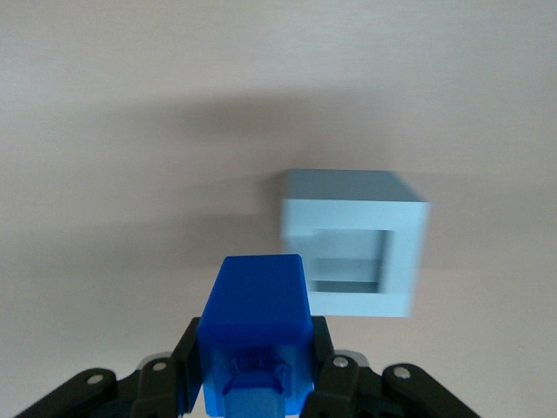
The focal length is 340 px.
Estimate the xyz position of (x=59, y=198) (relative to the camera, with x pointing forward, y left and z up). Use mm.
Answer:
(305, 204, 10)

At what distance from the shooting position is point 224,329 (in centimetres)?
13.1

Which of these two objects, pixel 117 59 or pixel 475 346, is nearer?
pixel 117 59

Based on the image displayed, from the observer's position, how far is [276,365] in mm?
128

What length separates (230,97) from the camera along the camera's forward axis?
0.893 ft

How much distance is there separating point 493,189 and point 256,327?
0.26 metres

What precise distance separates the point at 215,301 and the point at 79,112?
22.6 cm

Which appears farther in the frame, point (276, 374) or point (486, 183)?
point (486, 183)

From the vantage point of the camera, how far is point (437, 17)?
0.25m

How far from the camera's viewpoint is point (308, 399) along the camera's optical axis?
82 mm

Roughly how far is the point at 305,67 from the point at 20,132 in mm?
248

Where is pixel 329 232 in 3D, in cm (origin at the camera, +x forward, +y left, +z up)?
(23.2, -3.2, -1.6)

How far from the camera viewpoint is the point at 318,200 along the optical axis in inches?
8.52

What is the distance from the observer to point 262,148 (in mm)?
286

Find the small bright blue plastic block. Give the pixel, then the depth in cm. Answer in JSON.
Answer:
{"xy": [254, 315], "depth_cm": 13.8}

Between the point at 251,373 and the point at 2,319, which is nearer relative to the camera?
the point at 251,373

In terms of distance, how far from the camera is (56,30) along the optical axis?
0.842ft

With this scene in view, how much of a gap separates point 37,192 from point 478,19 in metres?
0.40
